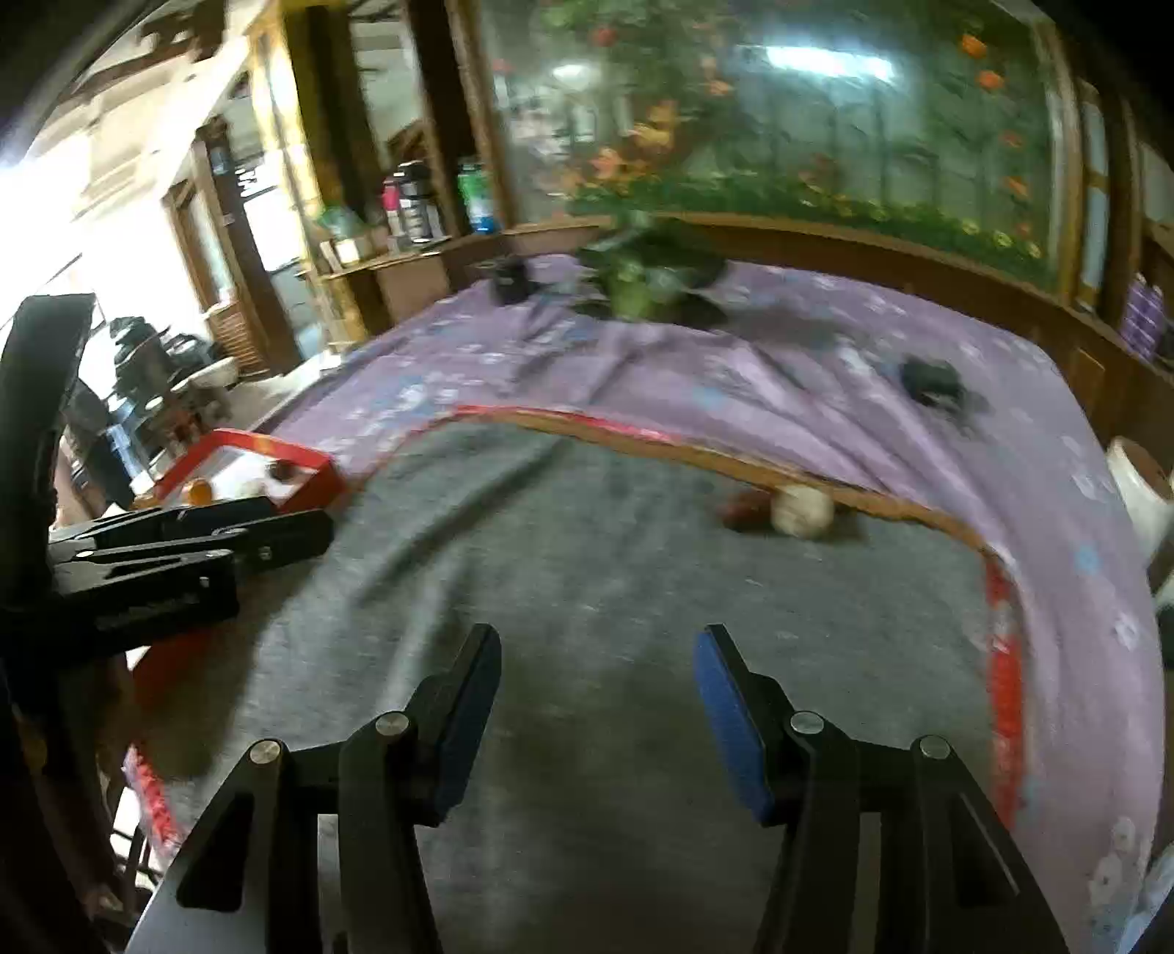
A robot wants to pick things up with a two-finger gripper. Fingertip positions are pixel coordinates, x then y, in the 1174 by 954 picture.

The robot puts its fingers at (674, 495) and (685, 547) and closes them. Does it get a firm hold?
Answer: No

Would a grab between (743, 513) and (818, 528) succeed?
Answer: No

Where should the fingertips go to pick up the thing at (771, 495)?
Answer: [[699, 517], [847, 520]]

